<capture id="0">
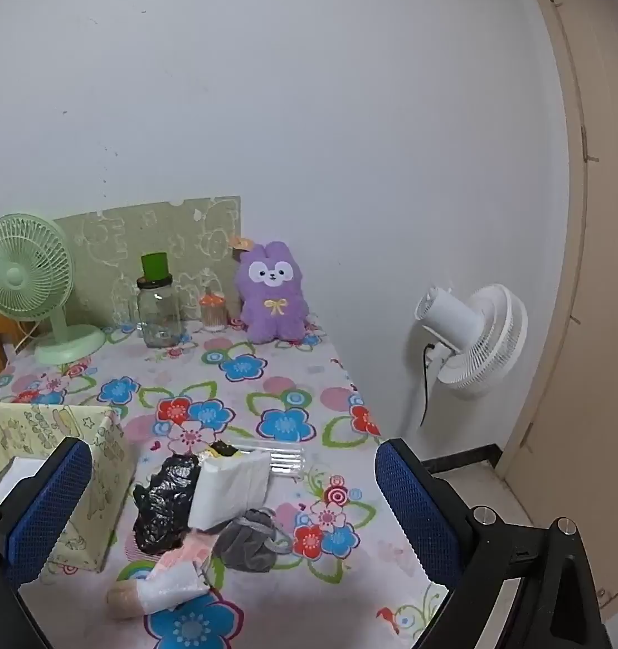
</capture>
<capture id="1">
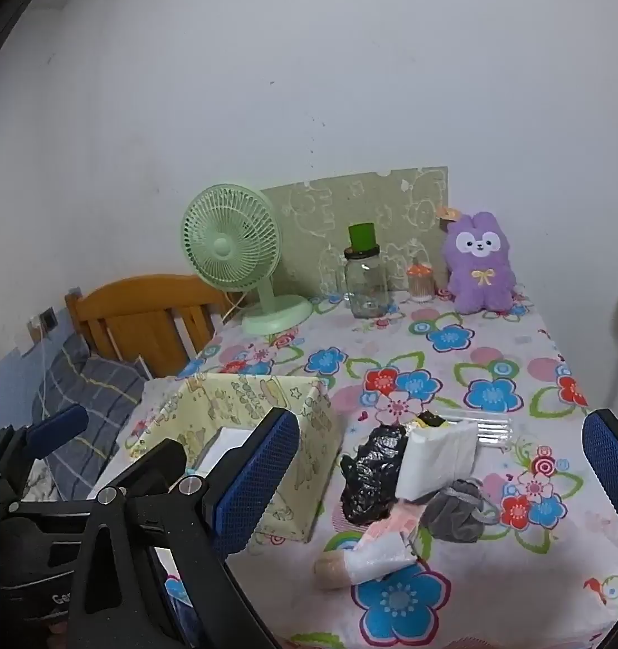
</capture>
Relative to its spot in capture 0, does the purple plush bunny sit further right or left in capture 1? Right.
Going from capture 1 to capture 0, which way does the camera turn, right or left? Right.
